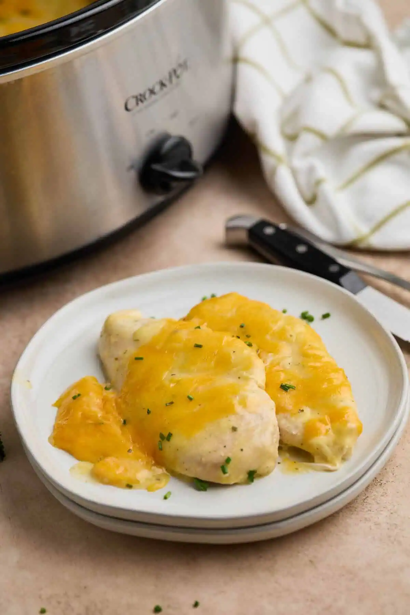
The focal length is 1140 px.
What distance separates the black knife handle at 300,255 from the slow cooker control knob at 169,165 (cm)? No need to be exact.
11cm
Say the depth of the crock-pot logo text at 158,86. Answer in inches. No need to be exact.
29in
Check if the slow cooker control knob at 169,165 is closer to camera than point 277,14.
Yep
